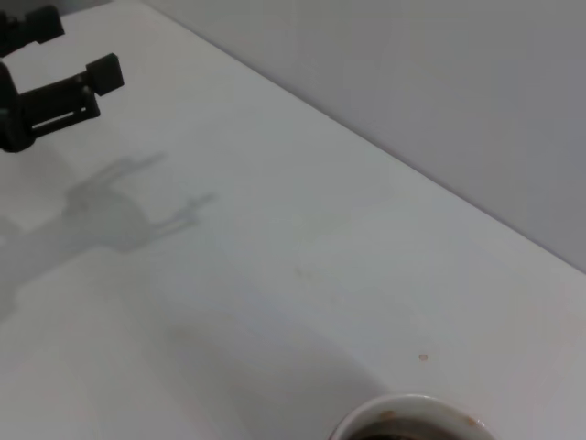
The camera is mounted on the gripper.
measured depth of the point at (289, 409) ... 12.5 inches.
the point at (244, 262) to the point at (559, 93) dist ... 9.2 inches.
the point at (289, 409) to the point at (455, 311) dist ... 5.3 inches.
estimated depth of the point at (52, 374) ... 12.7 inches.
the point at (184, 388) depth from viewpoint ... 12.7 inches.
